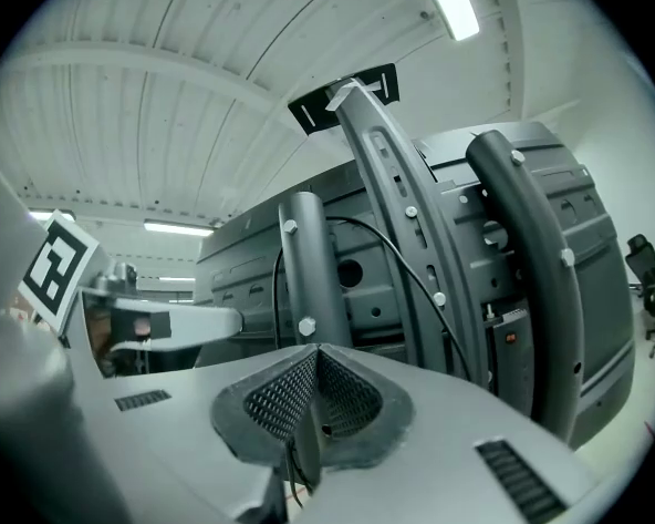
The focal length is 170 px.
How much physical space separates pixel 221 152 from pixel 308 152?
850mm

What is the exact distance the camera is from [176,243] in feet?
8.026

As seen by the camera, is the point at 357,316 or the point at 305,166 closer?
the point at 357,316

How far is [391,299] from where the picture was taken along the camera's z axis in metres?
0.154

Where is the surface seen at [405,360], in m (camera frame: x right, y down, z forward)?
(0.073, 0.092, 0.136)

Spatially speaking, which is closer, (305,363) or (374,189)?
(305,363)

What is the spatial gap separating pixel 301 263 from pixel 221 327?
89mm

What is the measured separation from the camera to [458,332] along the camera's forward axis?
0.123 m

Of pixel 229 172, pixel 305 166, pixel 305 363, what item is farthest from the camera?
pixel 305 166

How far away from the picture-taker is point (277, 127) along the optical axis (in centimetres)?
118.7

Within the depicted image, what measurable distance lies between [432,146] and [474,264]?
296mm

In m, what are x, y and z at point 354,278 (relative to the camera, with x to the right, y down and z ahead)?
(0.029, 0.018, 0.176)

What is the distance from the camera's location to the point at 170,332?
0.280ft

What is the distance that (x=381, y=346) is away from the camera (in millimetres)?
150

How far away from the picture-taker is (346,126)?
21.7 cm

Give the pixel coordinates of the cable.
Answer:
[408,264]

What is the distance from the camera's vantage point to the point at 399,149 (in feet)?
0.576

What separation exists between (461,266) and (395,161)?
5.43 inches
